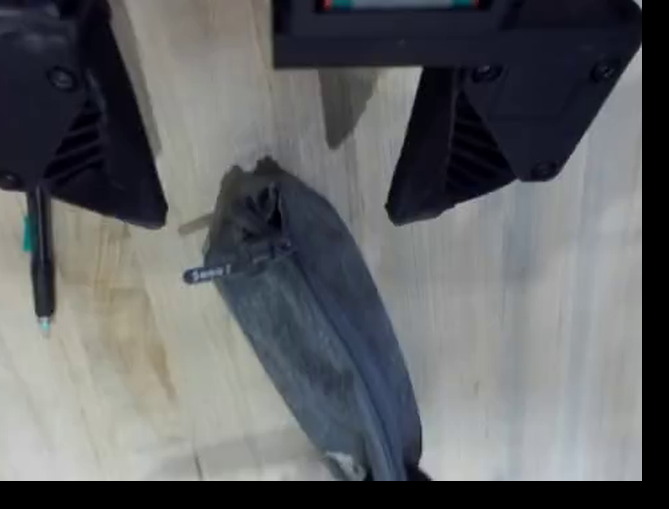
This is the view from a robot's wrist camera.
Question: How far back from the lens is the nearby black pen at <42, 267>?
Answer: About 264 millimetres.

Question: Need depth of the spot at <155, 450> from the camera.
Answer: About 332 millimetres.

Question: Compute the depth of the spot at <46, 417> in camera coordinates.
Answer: About 305 millimetres.

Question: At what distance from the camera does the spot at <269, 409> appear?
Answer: About 339 millimetres.

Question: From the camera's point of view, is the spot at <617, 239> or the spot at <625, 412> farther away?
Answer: The spot at <625, 412>.

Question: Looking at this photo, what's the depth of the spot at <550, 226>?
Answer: About 332 millimetres.

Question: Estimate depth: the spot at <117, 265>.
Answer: About 279 millimetres.

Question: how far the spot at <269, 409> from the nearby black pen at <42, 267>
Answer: About 176 millimetres.

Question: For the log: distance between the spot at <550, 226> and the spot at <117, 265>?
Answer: About 275 millimetres.

